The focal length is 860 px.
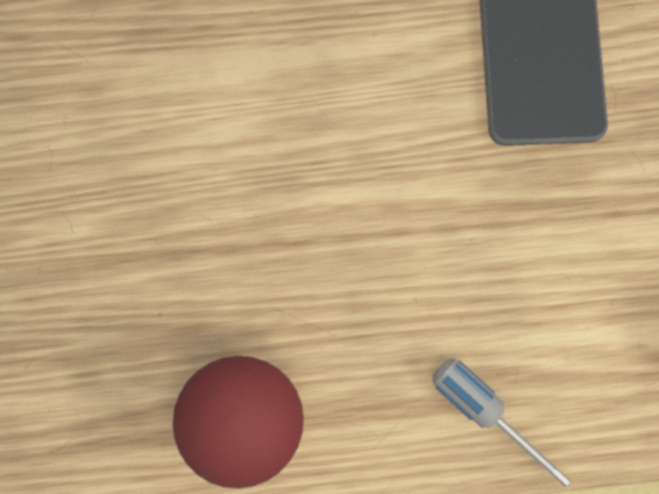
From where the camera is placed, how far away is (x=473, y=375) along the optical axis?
0.47 meters

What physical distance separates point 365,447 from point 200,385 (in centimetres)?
10.5

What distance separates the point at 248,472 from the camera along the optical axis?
417 millimetres

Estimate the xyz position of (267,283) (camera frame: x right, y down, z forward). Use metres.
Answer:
(-0.035, 0.021, 0.487)

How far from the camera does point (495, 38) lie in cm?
49.9

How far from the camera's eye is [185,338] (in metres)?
0.48

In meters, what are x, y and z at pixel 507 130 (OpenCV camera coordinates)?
(0.101, -0.067, 0.491)

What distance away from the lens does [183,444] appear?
421 millimetres

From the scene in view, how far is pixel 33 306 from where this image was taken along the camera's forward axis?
0.49 metres

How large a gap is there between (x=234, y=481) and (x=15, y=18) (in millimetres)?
301

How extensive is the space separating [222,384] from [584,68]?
0.894ft

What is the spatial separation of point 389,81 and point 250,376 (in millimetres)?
194

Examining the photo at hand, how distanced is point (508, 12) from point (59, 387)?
33.3 cm

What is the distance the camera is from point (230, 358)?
1.436 ft

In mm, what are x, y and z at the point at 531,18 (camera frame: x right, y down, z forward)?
(118, -134, 501)

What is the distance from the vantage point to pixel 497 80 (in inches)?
19.50

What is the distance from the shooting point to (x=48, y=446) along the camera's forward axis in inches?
18.70

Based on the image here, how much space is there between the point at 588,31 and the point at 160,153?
0.26 metres
